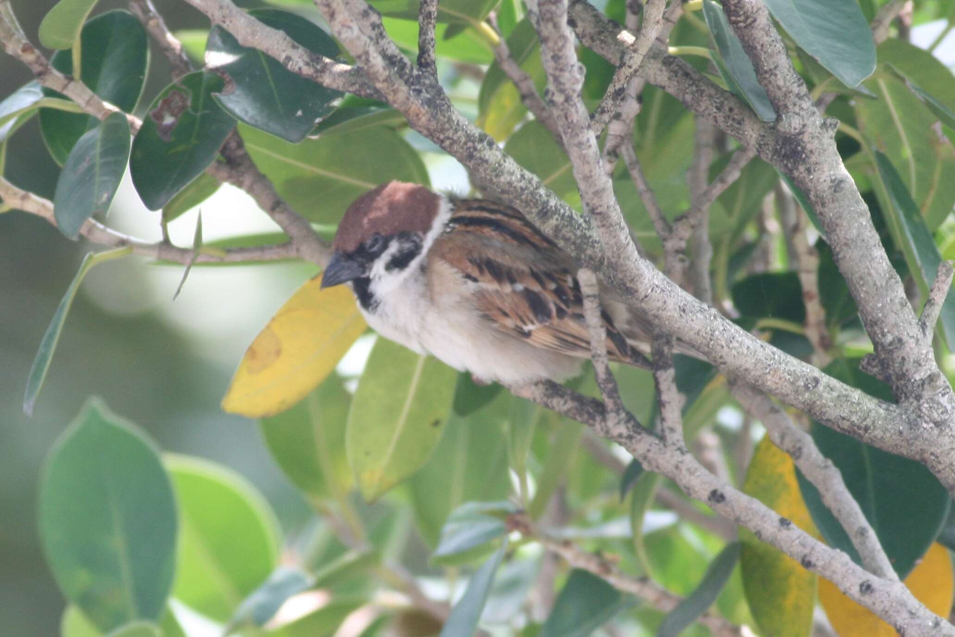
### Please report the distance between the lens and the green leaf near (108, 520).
38.5 centimetres.

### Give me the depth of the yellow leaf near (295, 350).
35.9 centimetres.

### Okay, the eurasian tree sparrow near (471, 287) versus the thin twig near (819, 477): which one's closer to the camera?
The thin twig.

